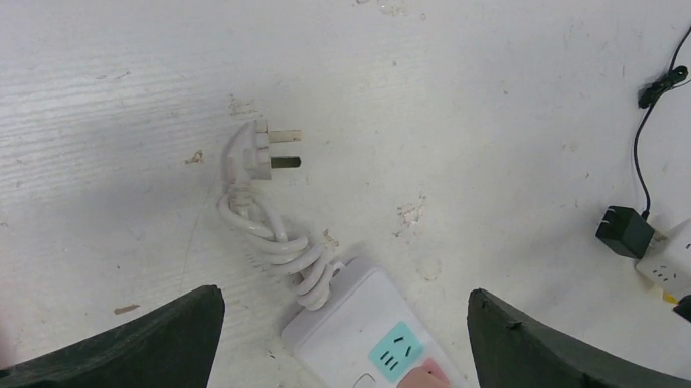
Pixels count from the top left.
Question: If something moved straight from the lens to each object at the same pace, which trip, to the black plug at (626, 233) or the white socket strip at (359, 341), would be slower?
Answer: the black plug

Question: Keeping the white socket strip at (359, 341) visible while masking the black plug at (626, 233), from which side of the image should a card slide in: right or left?
Answer: right

Question: If someone behind the camera can't find the white socket strip at (359, 341), should I say check to the right or left of the black plug at (626, 233)?
Answer: left

Question: If the image were displayed upside down on a monitor, which of the white socket strip at (359, 341) or the black plug at (626, 233) would a viewer see further down the screen?
Answer: the black plug

Question: Treated as a south-up map, would the black plug at (626, 233) lie to the south of the white socket strip at (359, 341)?
Answer: yes

